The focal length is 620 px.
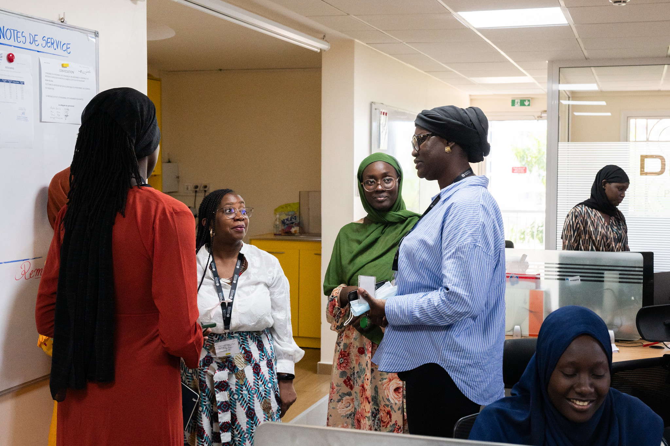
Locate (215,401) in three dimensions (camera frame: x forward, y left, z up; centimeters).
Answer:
(226, 44, -65)

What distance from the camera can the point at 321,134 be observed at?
631 cm

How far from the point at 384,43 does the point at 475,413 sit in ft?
13.2

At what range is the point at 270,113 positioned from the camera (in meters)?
6.58

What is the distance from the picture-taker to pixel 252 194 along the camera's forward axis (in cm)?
669

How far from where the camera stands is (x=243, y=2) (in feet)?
12.8

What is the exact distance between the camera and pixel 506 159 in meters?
9.44

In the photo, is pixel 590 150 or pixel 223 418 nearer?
pixel 223 418

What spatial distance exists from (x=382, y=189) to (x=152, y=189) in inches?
53.3

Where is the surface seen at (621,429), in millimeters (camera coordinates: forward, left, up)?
(1425, -658, -475)

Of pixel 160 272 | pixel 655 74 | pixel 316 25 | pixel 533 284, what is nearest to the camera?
pixel 160 272

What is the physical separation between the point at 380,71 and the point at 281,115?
136cm

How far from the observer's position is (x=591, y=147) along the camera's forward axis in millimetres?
5719

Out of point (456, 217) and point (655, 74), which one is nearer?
point (456, 217)

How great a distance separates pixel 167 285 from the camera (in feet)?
5.00

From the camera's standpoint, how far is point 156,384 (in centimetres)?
159

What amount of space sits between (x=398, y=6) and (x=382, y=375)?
245cm

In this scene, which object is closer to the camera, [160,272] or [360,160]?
[160,272]

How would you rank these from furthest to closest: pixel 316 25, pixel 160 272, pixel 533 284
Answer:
pixel 316 25
pixel 533 284
pixel 160 272

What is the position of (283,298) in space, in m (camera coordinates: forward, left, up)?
(2.42, 0.20, -0.29)

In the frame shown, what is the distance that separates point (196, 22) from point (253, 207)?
2527 millimetres

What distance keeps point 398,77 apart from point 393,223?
368 centimetres

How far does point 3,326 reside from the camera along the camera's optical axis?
2.16 m
